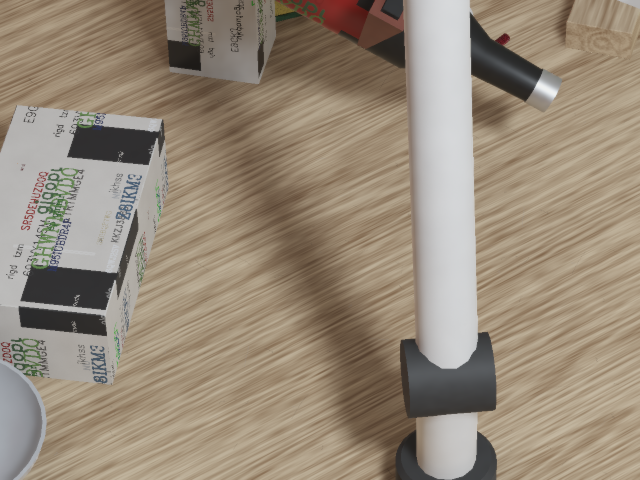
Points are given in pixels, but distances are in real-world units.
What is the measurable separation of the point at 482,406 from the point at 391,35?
303mm

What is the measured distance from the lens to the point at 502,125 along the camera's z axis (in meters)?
2.332

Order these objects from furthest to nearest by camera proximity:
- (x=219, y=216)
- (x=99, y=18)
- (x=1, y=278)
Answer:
1. (x=99, y=18)
2. (x=219, y=216)
3. (x=1, y=278)

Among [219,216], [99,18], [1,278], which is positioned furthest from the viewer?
[99,18]

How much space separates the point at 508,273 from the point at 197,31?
344 mm

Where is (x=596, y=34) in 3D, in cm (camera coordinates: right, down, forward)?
(23.1, -17.2, 237.8)

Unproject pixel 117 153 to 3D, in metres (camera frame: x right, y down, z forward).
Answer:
(-0.157, -0.067, 2.206)

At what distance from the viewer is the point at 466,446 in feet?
6.569

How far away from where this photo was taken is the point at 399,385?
213.1 cm

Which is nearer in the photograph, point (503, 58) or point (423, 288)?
point (423, 288)

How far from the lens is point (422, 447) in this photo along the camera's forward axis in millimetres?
2010

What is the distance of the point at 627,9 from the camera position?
7.833 feet

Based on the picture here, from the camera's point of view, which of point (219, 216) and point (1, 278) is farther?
point (219, 216)

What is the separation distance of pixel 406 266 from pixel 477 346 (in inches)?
10.73

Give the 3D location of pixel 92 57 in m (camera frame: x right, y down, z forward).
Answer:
(-0.192, -0.154, 2.401)

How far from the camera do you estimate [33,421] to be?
2.079 metres

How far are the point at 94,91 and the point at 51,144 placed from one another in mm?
165

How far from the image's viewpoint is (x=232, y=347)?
7.093 ft

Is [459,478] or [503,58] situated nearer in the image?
[459,478]

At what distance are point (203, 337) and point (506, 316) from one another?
23.2cm

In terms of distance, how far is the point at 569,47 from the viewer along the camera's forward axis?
2397mm

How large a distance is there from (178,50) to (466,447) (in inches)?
20.54

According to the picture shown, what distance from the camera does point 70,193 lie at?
217.5 centimetres
